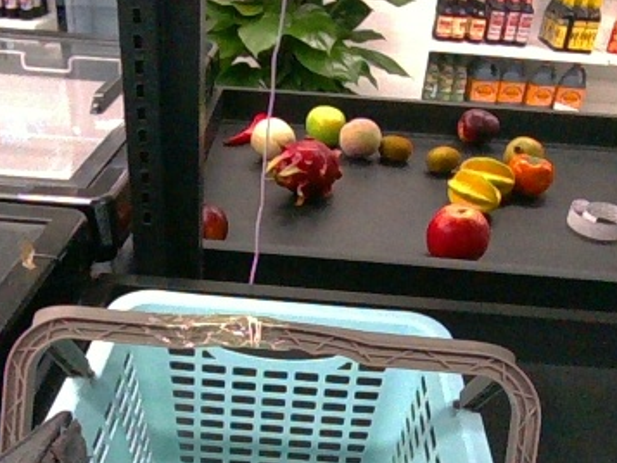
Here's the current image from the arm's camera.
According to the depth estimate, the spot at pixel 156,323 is 35.6 cm from the camera.
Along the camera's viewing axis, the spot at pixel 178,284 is 84.6 cm out.
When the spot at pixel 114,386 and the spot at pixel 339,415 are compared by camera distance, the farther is the spot at pixel 339,415.
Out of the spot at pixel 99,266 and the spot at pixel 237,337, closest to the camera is the spot at pixel 237,337.
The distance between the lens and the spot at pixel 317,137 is 147.7 cm.
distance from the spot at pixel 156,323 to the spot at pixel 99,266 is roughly 55.0 cm
